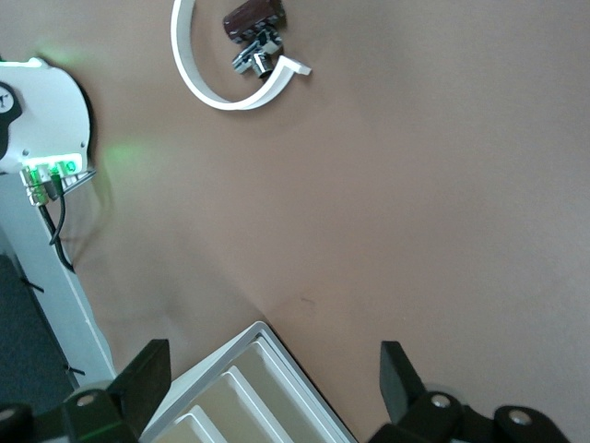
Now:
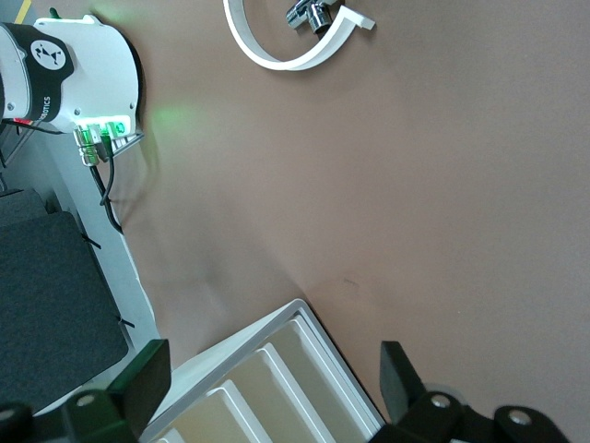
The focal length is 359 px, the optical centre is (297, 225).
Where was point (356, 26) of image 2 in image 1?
[294, 72]
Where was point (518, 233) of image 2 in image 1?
[445, 243]
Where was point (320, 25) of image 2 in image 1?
[263, 71]
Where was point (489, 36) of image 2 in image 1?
[404, 81]
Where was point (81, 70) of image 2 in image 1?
[29, 112]
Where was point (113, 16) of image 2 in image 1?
[62, 59]
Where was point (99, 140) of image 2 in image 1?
[47, 179]
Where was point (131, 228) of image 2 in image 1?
[83, 266]
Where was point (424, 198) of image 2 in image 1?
[365, 219]
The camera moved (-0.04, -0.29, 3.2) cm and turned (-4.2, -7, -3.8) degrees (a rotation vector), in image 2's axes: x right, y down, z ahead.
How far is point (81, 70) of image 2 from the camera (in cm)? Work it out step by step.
Match in image 1: (29, 112)
Lens distortion: small
Corrected for the turn = (29, 112) rotated by (4.2, 7, 3.8) degrees = (94, 77)
Parallax in x = 94 - 81 = 13 px
Pixels from centre = 94 - 297 = -203 px
Depth = (focal length × move right - pixels from centre × move ahead) / parallax = (359 × (-0.04) - (-203) × 3.2) / 13 = (-14.36 - (-649.6)) / 13 = 635.24 / 13 = 48.9 cm
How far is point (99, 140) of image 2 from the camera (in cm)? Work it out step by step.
Match in image 1: (47, 179)
Lens distortion: small
Corrected for the turn = (47, 179) rotated by (4.2, 7, 3.8) degrees = (109, 142)
Parallax in x = 109 - 99 = 10 px
Pixels from centre = 109 - 297 = -188 px
Depth = (focal length × move right - pixels from centre × move ahead) / parallax = (359 × (-0.04) - (-188) × 3.2) / 10 = (-14.36 - (-601.6)) / 10 = 587.24 / 10 = 58.7 cm
